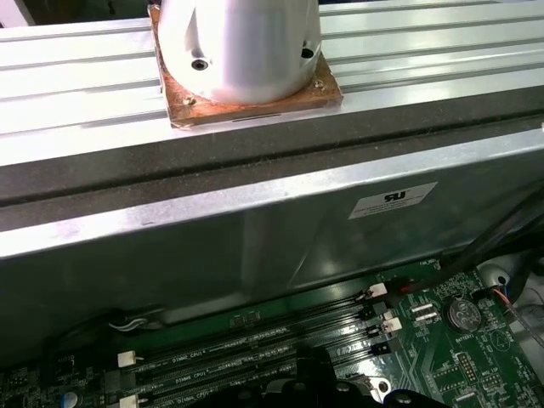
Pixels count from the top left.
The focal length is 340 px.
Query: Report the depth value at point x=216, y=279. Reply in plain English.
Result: The depth of point x=216, y=279 is 146 mm.
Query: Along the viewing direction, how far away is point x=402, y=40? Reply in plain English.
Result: The picture puts point x=402, y=40 at a depth of 367 mm.
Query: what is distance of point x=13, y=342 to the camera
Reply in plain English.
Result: The camera sees point x=13, y=342 at a depth of 145 mm.
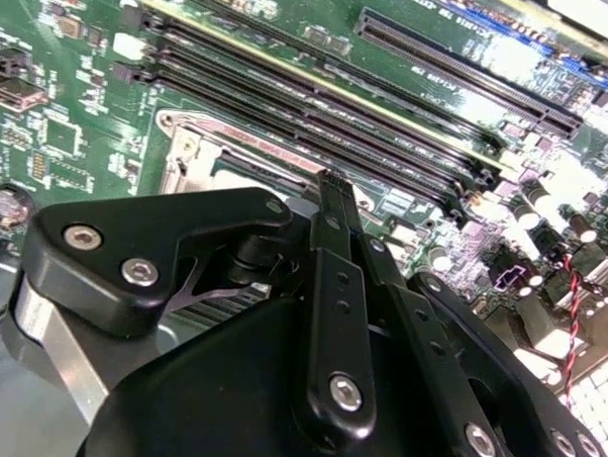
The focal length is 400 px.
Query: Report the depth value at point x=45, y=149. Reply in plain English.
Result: The depth of point x=45, y=149 is 185 mm.
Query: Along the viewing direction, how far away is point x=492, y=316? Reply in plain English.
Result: The picture puts point x=492, y=316 at a depth of 208 mm.
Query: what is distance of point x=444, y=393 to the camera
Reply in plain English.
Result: The camera sees point x=444, y=393 at a depth of 73 mm.
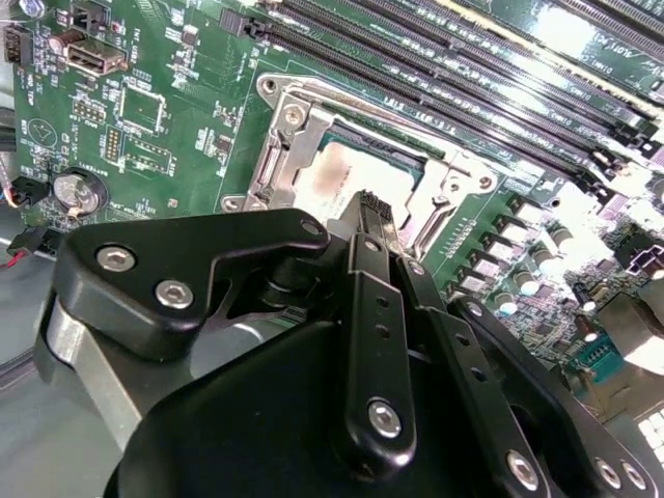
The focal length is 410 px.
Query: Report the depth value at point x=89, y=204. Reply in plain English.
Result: The depth of point x=89, y=204 is 186 mm.
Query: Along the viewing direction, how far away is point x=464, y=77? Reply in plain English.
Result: The picture puts point x=464, y=77 at a depth of 145 mm.
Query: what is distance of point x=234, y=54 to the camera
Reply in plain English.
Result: The camera sees point x=234, y=54 at a depth of 149 mm.
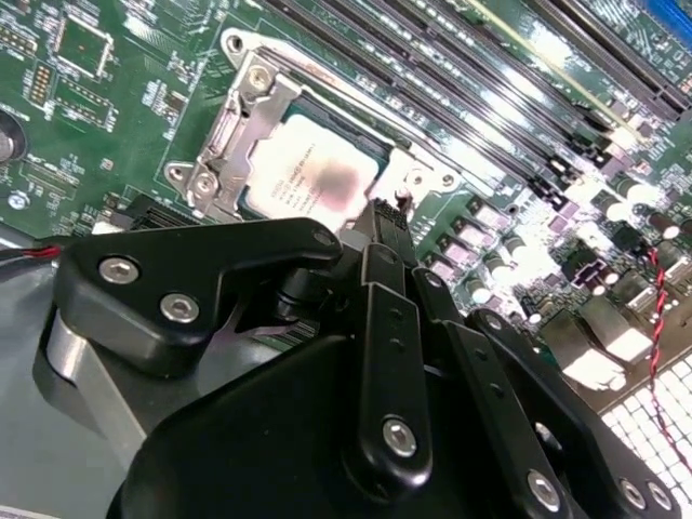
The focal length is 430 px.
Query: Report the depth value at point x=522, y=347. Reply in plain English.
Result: The depth of point x=522, y=347 is 116 mm.
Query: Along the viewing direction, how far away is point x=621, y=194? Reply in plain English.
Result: The picture puts point x=621, y=194 at a depth of 171 mm.
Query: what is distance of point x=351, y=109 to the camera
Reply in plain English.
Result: The camera sees point x=351, y=109 at a depth of 157 mm.
